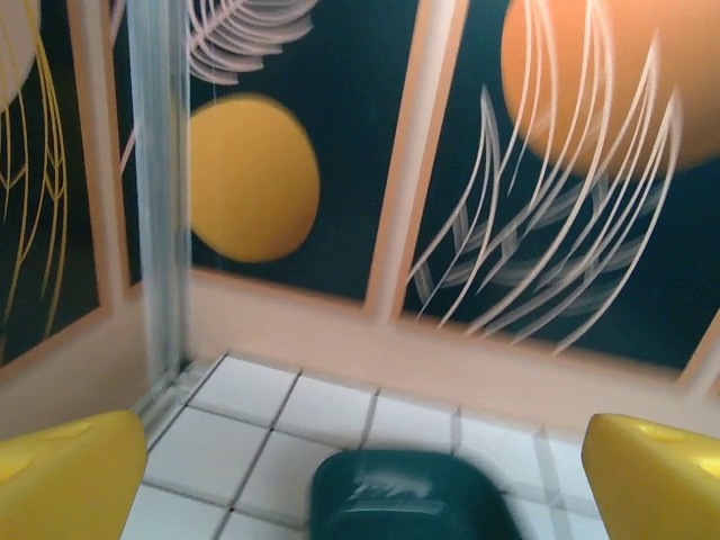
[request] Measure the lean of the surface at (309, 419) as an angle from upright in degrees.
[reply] 90
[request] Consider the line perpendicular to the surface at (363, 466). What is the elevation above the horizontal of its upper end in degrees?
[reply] 36
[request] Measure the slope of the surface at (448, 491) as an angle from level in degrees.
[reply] 60
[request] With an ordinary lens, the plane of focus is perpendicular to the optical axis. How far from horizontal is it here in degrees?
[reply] 65
